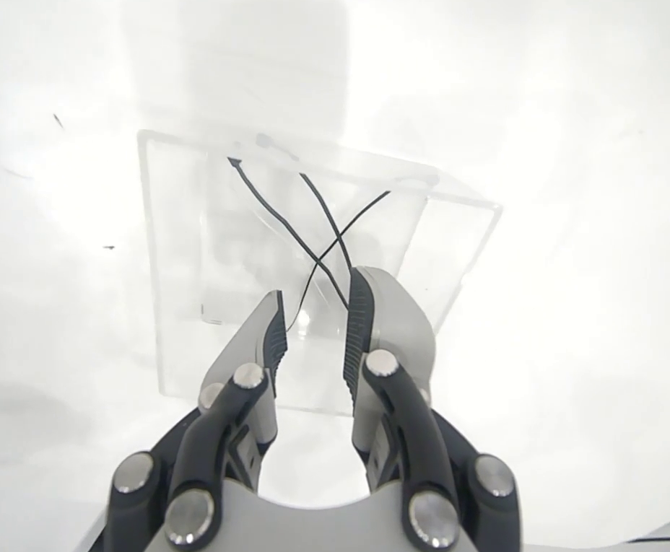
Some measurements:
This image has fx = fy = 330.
Does the camera see the surface at <276, 8> at a greater distance than the surface at <381, 174>? Answer: no
Camera-to-surface at <167, 52> range? Measure in m. Answer: around 0.100 m
Is the surface at <640, 92> less than 0.2 m from the camera? Answer: yes
In three-dimensional space, how far apart are the surface at <297, 247> and the surface at <640, 92>? Measure in m. Answer: around 0.128 m
Guess how far the surface at <432, 212> is from the lens. Measure in m. Answer: around 0.133 m
Which one is more in the foreground, the surface at <44, 355> or the surface at <297, 247>? Answer: the surface at <297, 247>
how far the surface at <167, 52> from the surface at <432, 212>
Measure in m. Answer: around 0.106 m
